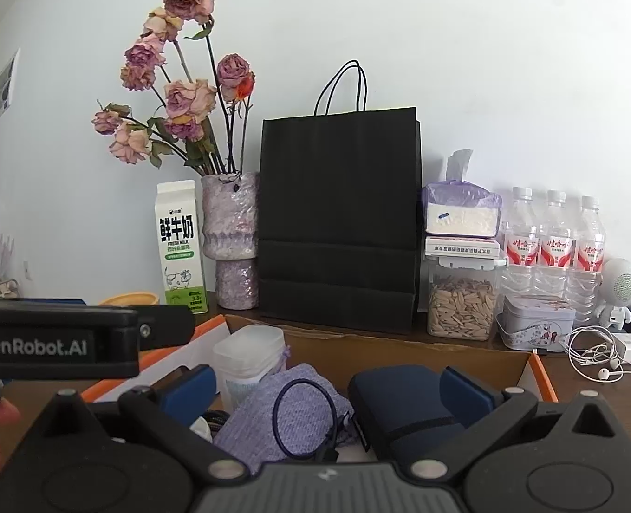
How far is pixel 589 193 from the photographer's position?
446mm

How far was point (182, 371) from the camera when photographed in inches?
12.15

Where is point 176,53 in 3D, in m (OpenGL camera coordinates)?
(-0.332, 0.489, -0.670)

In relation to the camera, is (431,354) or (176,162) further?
(176,162)

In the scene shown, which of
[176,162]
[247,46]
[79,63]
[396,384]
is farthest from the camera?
[79,63]

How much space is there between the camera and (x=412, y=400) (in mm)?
183

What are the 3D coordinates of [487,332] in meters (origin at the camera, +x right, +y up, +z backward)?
(0.248, -0.107, -0.446)

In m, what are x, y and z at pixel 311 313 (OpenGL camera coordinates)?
(-0.006, -0.090, -0.547)

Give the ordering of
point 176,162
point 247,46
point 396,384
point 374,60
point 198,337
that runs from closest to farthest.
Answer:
point 396,384 → point 198,337 → point 374,60 → point 247,46 → point 176,162

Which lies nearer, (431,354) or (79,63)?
(431,354)

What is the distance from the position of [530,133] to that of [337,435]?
549 mm

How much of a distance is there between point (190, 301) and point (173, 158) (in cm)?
36.3

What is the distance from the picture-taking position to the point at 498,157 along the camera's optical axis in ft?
1.642

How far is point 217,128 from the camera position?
61.9cm

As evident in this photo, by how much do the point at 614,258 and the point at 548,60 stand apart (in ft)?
1.195

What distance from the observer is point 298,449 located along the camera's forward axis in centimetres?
17.3

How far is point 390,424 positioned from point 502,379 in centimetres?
17.2

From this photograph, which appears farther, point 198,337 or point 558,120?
point 558,120

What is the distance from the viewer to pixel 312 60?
58.3cm

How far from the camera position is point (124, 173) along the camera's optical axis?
810 millimetres

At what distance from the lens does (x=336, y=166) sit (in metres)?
0.502

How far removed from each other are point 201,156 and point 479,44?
0.530 meters

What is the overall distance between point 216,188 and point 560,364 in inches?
23.17
